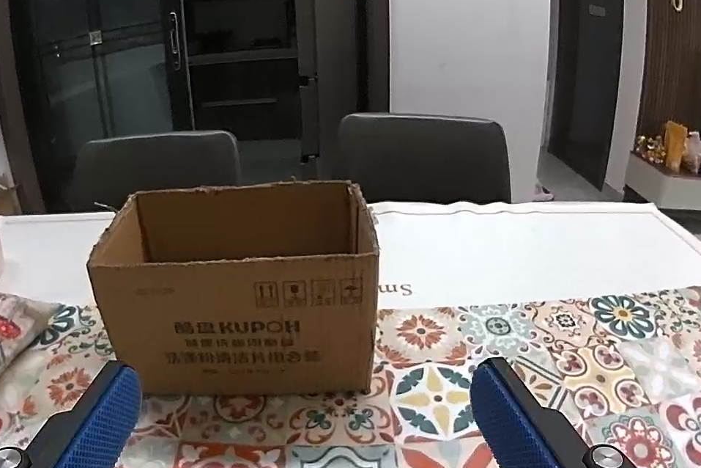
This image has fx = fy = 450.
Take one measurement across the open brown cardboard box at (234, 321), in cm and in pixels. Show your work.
Real span ≈ 20.3 cm
Opposite edges: (231, 186), (236, 395)
Span in the image = √((236 − 231)² + (395 − 186)²) = 209 px
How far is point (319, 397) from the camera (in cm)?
39.4
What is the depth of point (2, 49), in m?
1.407
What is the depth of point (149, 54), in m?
1.516
